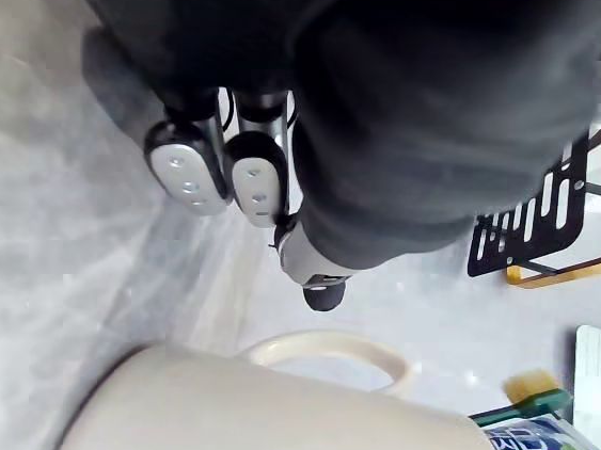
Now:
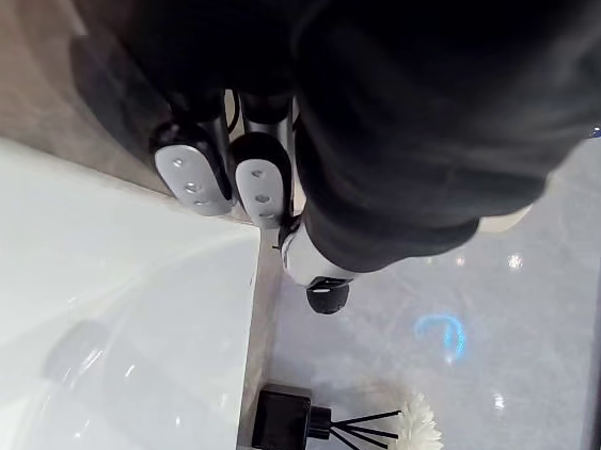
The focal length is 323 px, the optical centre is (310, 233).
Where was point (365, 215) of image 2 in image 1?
on the gripper
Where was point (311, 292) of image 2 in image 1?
on the gripper
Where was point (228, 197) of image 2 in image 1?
on the gripper
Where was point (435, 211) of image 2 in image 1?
on the gripper
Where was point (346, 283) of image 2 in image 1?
on the gripper
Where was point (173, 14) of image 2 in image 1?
on the gripper
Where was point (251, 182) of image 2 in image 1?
moved
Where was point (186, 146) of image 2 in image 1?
moved
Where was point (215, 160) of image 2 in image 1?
on the gripper
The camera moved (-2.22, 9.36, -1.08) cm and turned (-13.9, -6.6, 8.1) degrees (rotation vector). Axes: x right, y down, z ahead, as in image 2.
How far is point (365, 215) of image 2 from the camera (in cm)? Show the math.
In image 1: it moves with the camera, so can't triangulate
Estimated depth ≈ 7.4 cm
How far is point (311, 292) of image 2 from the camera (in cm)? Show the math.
In image 1: it moves with the camera, so can't triangulate
Estimated depth ≈ 12.6 cm
